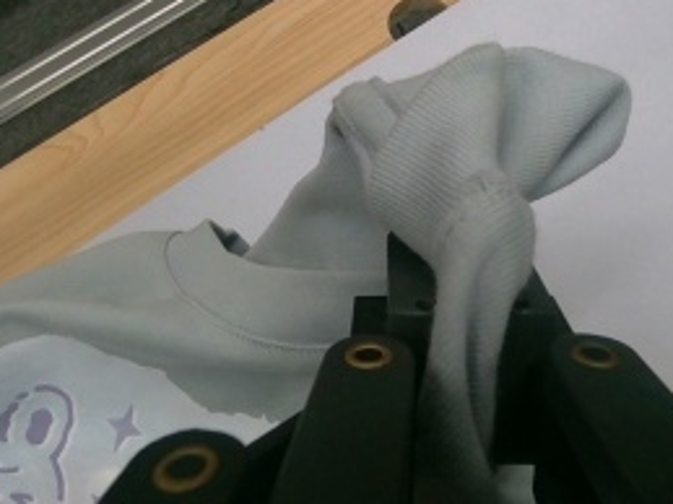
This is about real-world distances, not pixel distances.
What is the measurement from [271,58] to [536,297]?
37.9cm

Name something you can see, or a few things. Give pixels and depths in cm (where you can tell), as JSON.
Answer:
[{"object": "pale grey sweatshirt", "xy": [448, 201], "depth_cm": 8.5}, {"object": "light wooden strip", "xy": [97, 167], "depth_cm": 41.0}, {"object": "ribbed collar", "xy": [227, 300]}]

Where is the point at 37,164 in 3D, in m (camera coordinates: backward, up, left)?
(-0.417, 0.063, 0.212)

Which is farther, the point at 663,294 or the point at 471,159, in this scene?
the point at 663,294

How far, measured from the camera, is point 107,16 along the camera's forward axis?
1.158 metres

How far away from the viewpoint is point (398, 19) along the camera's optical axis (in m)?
0.419

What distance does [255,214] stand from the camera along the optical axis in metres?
0.367

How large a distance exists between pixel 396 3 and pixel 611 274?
0.256 meters

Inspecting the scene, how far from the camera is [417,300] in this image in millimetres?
86

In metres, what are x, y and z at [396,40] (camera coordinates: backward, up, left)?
(-0.414, 0.159, -0.045)

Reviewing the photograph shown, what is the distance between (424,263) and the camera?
0.309 ft

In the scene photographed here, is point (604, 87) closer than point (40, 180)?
Yes

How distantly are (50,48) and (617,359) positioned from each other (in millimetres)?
1309

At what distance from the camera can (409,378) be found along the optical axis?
0.070m

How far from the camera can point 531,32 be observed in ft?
1.256

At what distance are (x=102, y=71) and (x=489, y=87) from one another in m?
1.222

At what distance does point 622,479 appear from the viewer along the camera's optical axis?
0.051 m

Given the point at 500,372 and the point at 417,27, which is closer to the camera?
the point at 500,372
